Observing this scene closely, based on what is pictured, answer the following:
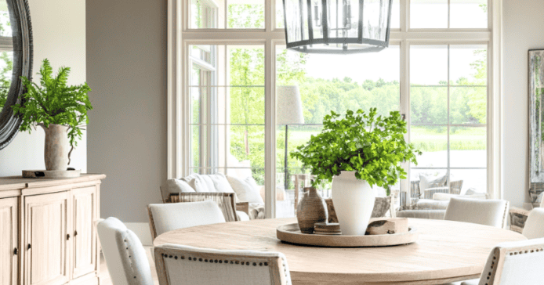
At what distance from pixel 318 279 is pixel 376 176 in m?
0.73

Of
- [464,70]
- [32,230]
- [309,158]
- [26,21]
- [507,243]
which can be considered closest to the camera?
[507,243]

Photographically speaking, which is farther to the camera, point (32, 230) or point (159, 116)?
point (159, 116)

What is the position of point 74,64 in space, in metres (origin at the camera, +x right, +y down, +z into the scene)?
(-1.67, -0.66, 5.34)

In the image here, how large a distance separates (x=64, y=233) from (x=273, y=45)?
3374 mm

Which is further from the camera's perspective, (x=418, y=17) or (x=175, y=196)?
(x=418, y=17)

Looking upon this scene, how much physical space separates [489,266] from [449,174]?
4.80 m

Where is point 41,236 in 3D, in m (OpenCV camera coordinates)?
(-1.45, 0.59, 3.95)

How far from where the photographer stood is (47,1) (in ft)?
16.3

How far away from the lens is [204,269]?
1.81 metres

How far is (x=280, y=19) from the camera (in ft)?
22.2

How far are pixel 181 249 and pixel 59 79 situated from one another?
2845mm

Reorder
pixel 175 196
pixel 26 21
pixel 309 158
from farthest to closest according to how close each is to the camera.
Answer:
pixel 175 196
pixel 26 21
pixel 309 158

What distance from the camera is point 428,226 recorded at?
3077mm

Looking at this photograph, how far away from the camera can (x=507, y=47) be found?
6.31 m

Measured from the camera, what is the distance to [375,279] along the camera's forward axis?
6.34 ft

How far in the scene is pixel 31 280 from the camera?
3.84 meters

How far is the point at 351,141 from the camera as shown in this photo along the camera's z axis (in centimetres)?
257

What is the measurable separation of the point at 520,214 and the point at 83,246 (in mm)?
3676

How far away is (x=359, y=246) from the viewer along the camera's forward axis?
2494mm

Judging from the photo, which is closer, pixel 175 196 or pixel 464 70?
pixel 175 196

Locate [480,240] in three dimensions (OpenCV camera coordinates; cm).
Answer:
(91, 43, 256)

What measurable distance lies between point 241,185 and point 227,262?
4922 mm
